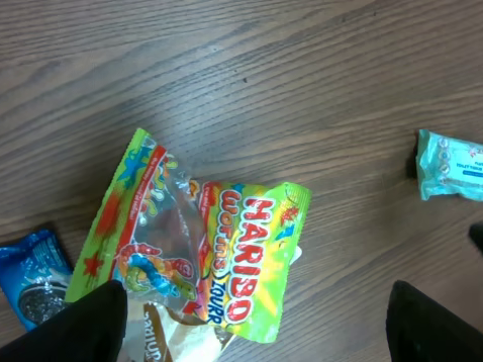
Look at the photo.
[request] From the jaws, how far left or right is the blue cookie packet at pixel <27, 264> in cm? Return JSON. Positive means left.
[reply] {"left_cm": 19.0}
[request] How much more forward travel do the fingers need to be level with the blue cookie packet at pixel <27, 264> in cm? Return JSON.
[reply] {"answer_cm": 14.6}
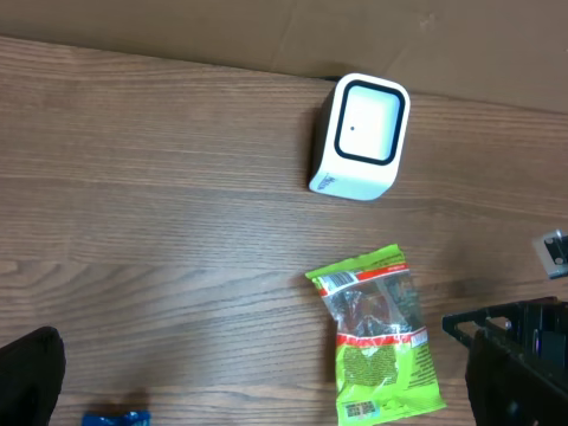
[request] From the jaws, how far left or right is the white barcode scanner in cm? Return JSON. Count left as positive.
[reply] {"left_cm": -10.8}
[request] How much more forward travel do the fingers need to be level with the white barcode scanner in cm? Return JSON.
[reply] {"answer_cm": 34.4}
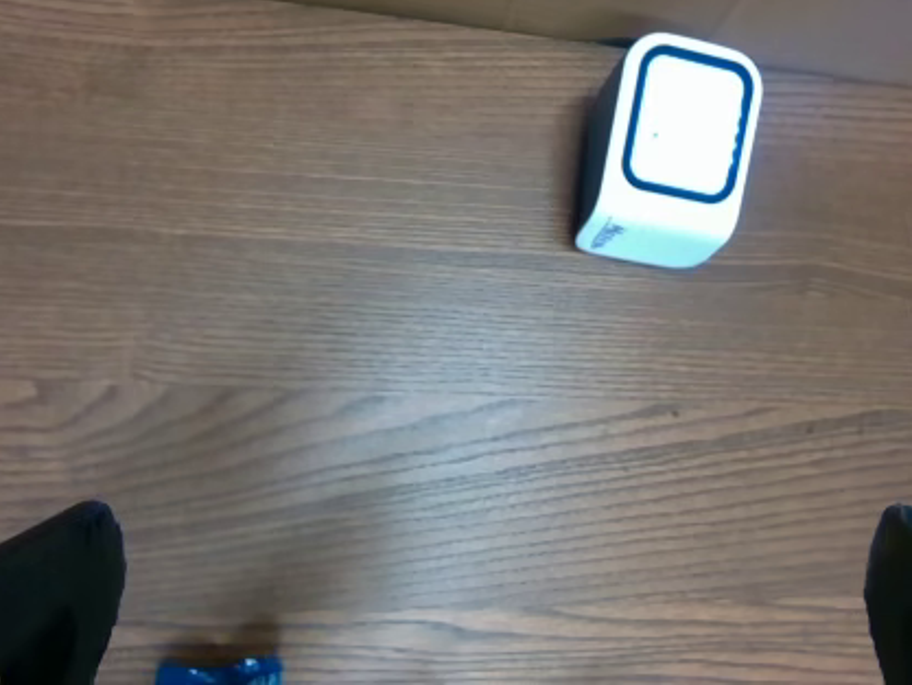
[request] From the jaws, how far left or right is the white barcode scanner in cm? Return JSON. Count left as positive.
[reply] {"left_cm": -11.0}
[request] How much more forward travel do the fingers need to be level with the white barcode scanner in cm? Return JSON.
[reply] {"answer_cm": 34.9}
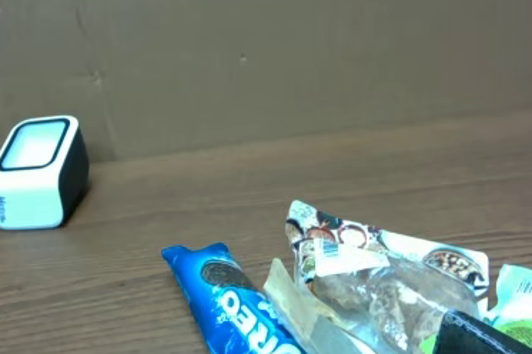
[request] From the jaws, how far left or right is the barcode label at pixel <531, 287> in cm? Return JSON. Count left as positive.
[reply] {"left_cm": -19.8}
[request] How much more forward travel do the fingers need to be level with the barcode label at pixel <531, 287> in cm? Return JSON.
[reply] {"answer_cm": 15.5}
